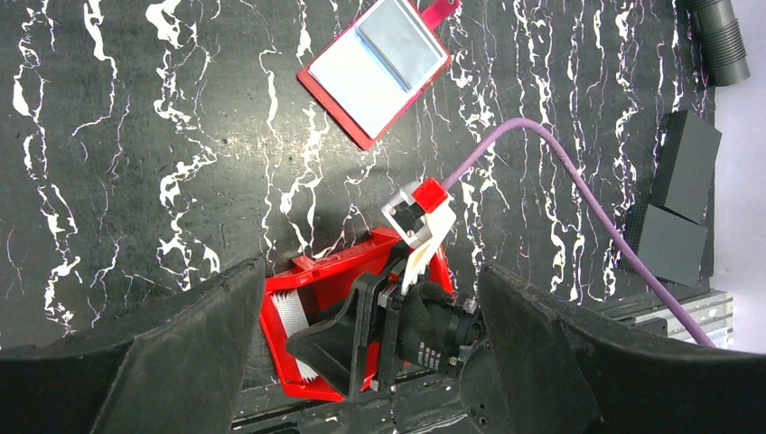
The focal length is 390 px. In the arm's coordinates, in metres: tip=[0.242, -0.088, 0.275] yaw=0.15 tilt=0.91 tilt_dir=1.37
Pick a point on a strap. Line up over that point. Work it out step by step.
Strap: pixel (432, 20)
Going straight down, the gripper lands at: (265, 228)
Offset right in the picture ≈ 0.185 m
Offset up in the picture ≈ 0.234 m
Picture right, in the arm's axes = (cos(yaw), sin(yaw)) = (cos(0.15), sin(0.15)) = (0.989, 0.149)
Picture up, in the arm's axes = (-sin(yaw), cos(yaw)) = (-0.149, 0.989)
Move = offset right * picture right + offset up * picture up = 0.185 * (0.989, 0.149) + 0.234 * (-0.149, 0.989) = (0.148, 0.259) m
New position = tip + move = (0.242, -0.088) + (0.148, 0.259) = (0.390, 0.171) m
Length of the move = sqrt(0.148^2 + 0.259^2) = 0.298 m
Lined up before moving (within 0.02 m)? 0.298 >= 0.02, so no
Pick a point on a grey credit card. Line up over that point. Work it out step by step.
Grey credit card: pixel (395, 33)
Going straight down, the gripper lands at: (265, 228)
Offset right in the picture ≈ 0.134 m
Offset up in the picture ≈ 0.207 m
Picture right, in the arm's axes = (cos(yaw), sin(yaw)) = (cos(0.15), sin(0.15)) = (0.989, 0.149)
Picture up, in the arm's axes = (-sin(yaw), cos(yaw)) = (-0.149, 0.989)
Move = offset right * picture right + offset up * picture up = 0.134 * (0.989, 0.149) + 0.207 * (-0.149, 0.989) = (0.102, 0.225) m
New position = tip + move = (0.242, -0.088) + (0.102, 0.225) = (0.344, 0.137) m
Length of the move = sqrt(0.102^2 + 0.225^2) = 0.247 m
Lined up before moving (within 0.02 m)? 0.247 >= 0.02, so no
